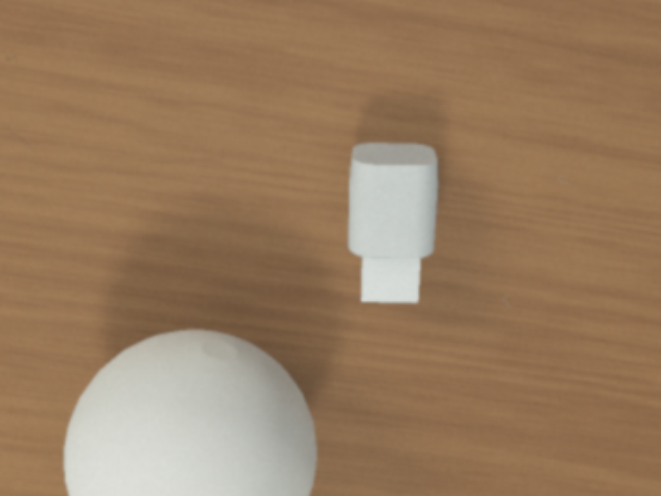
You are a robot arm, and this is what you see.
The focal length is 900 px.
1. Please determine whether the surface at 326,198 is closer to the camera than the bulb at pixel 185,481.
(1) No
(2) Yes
1
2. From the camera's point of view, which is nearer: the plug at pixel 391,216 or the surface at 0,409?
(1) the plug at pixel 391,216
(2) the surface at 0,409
1
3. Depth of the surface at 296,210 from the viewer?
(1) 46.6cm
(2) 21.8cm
2
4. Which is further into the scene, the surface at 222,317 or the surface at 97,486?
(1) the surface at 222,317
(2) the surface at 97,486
1
